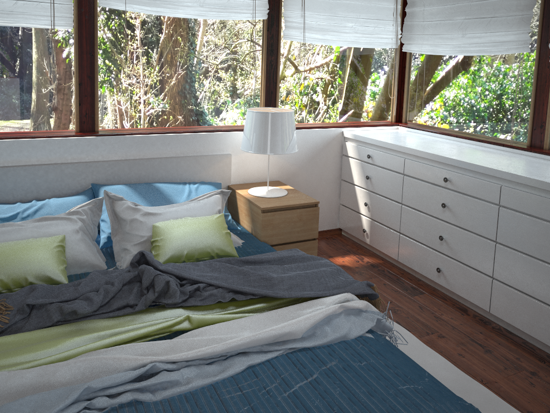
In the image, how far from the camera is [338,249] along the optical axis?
12.8 feet

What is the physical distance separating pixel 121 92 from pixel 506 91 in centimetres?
271

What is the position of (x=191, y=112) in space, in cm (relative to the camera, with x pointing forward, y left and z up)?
(352, 61, 69)

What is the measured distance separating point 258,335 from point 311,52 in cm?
256

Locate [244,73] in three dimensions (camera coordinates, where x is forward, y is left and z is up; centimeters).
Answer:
(361, 23, 101)

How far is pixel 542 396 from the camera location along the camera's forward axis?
234 centimetres

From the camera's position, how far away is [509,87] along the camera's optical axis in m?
3.34

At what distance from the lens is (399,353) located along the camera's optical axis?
81.7 inches

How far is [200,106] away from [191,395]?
87.9 inches

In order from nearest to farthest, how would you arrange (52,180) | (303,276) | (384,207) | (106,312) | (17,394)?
(17,394) < (106,312) < (303,276) < (52,180) < (384,207)

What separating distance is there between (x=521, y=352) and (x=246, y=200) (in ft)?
5.82

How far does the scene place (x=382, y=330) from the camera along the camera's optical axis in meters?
2.25

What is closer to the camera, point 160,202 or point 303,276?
point 303,276

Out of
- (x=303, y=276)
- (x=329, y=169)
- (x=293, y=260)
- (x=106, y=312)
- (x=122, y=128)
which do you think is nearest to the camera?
(x=106, y=312)

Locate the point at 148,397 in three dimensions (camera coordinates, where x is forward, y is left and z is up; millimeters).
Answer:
(1739, 417, -616)

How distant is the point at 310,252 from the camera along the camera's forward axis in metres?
3.37

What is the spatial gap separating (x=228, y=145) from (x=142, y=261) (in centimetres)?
140

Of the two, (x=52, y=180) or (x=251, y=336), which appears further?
(x=52, y=180)

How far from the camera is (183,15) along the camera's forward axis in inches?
128

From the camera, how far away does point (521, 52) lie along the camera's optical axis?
3.13 m

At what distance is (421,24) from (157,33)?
7.08 ft

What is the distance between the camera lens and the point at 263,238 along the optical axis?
318 centimetres

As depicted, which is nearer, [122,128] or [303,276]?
[303,276]
